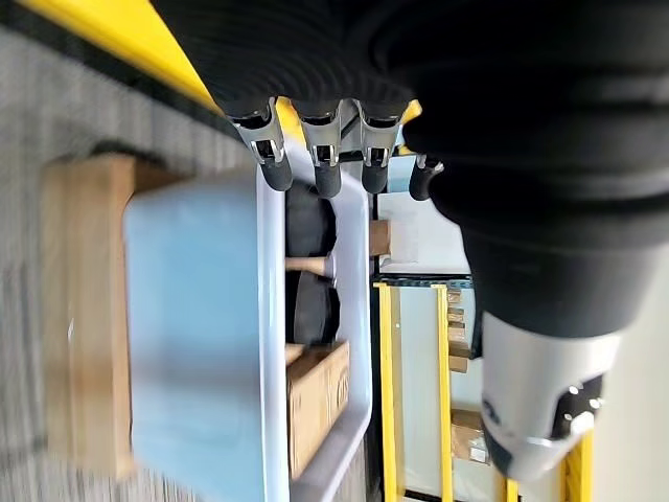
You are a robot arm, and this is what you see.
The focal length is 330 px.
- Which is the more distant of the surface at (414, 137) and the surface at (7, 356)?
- the surface at (7, 356)
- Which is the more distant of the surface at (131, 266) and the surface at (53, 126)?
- the surface at (53, 126)
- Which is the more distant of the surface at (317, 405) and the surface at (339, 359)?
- the surface at (339, 359)
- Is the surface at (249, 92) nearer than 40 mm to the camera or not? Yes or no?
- no
